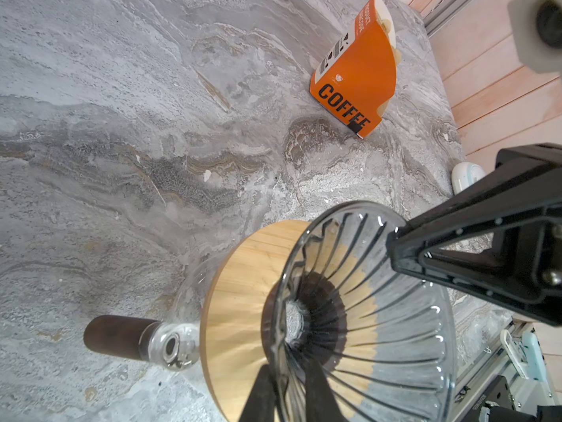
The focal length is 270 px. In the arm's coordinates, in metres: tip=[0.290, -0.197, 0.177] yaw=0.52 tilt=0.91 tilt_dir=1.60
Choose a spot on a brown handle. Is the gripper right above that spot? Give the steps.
Brown handle: pixel (119, 337)
Spot straight below the gripper: (237, 360)
Offset right in the image ~ -0.052 m
Offset up in the image ~ 0.009 m
Image right, in the arm's axes = (cos(yaw), sin(yaw)) = (cos(0.52), sin(0.52)) = (0.868, 0.497)
Image up, in the arm's axes = (-sin(yaw), cos(yaw)) = (-0.497, 0.868)
Move = offset right * image right + offset up * image up = -0.052 * (0.868, 0.497) + 0.009 * (-0.497, 0.868) = (-0.050, -0.018) m
New position = tip + move = (0.290, -0.197) + (-0.050, -0.018) = (0.240, -0.215) m
Distance to move = sqrt((-0.050)**2 + (-0.018)**2) = 0.053 m
Lined up (within 0.02 m)? 0.053 >= 0.02, so no
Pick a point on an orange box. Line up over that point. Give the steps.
Orange box: pixel (354, 79)
Spot straight below the gripper: (237, 360)
Offset right in the image ~ 0.163 m
Offset up in the image ~ 0.290 m
Image right, in the arm's axes = (cos(yaw), sin(yaw)) = (cos(0.52), sin(0.52)) = (0.868, 0.497)
Image up, in the arm's axes = (-sin(yaw), cos(yaw)) = (-0.497, 0.868)
Move = offset right * image right + offset up * image up = 0.163 * (0.868, 0.497) + 0.290 * (-0.497, 0.868) = (-0.003, 0.333) m
New position = tip + move = (0.290, -0.197) + (-0.003, 0.333) = (0.287, 0.136) m
Distance to move = sqrt((-0.003)**2 + 0.333**2) = 0.333 m
Lined up already (within 0.02 m)? 0.333 >= 0.02, so no
